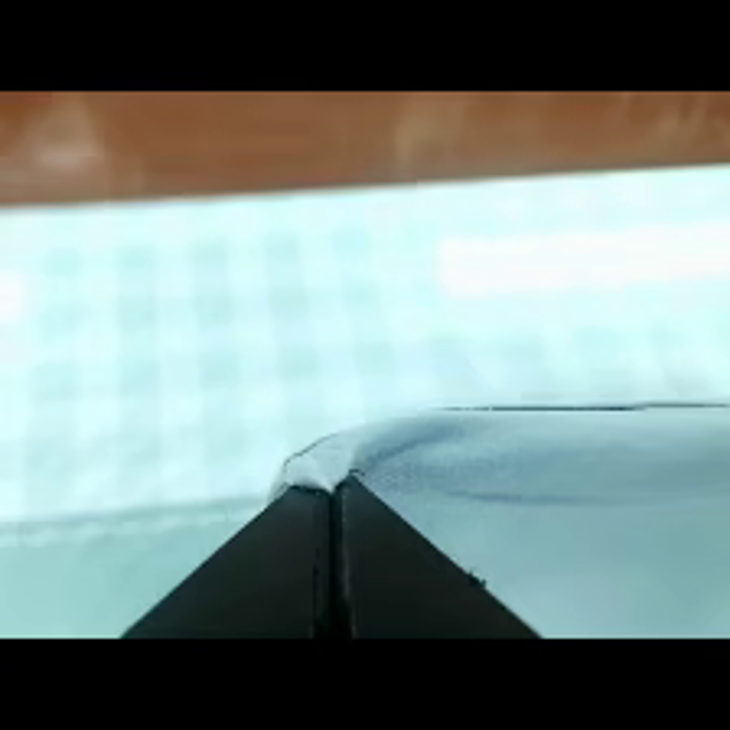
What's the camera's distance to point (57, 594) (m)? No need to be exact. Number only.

0.63

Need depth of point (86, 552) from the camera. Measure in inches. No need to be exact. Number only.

26

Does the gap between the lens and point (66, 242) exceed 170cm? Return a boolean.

False

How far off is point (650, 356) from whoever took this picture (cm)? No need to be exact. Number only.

79

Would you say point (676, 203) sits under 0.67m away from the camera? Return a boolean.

False

